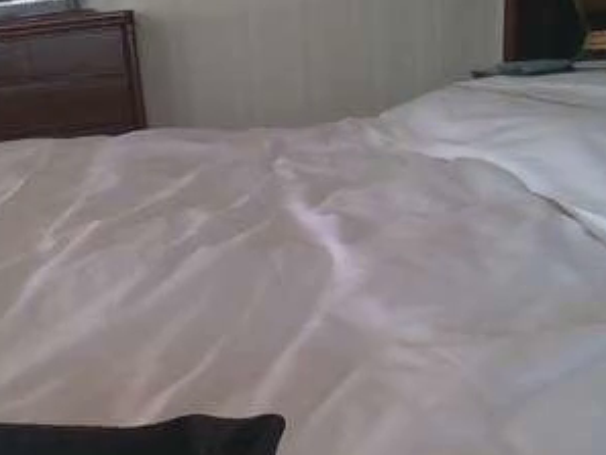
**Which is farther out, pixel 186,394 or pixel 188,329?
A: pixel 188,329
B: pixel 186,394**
A: pixel 188,329

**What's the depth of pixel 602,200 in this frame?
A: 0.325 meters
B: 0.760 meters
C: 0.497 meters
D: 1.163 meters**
B: 0.760 meters

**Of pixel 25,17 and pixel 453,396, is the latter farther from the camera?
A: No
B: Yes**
A: No

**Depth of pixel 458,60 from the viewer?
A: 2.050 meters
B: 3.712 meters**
B: 3.712 meters

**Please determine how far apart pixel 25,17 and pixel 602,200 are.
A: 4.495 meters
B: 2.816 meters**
B: 2.816 meters

